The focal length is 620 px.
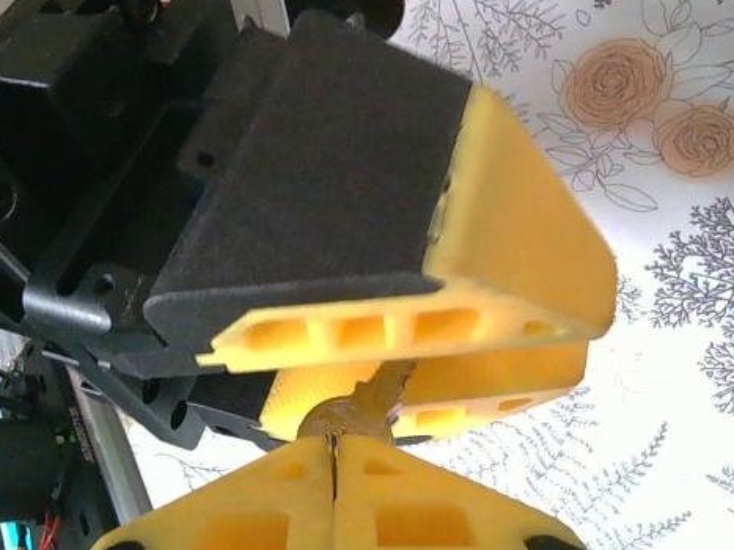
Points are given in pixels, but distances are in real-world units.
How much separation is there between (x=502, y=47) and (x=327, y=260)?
23.8 centimetres

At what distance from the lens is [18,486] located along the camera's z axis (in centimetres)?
36.0

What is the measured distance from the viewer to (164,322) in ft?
0.265

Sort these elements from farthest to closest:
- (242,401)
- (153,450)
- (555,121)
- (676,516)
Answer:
(153,450)
(555,121)
(676,516)
(242,401)

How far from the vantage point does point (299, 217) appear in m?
0.081

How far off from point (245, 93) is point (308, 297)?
0.133 feet

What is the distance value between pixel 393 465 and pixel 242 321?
0.089 feet

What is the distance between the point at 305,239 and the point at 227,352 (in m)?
0.021

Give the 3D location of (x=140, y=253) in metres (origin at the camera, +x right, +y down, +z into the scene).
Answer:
(-0.035, -0.003, 0.093)

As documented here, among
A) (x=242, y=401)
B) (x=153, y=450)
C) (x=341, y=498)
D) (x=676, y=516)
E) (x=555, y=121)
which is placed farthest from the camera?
(x=153, y=450)

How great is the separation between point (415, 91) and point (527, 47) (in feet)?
0.680

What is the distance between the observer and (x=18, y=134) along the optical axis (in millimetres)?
83

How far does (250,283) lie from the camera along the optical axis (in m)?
0.077

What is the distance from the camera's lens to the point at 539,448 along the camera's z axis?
9.44 inches

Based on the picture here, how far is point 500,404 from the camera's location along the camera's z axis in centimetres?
11.7

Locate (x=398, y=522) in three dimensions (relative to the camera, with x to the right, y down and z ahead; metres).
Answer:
(0.004, 0.029, 0.074)

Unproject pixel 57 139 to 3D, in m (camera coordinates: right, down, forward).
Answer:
(-0.046, -0.020, 0.086)

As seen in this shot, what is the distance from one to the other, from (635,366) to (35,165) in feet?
0.678

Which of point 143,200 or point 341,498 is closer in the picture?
point 341,498

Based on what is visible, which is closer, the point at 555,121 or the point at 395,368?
the point at 395,368

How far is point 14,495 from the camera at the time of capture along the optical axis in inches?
14.17

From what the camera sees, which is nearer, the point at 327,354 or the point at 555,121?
the point at 327,354

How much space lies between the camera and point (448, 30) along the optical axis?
0.984 ft
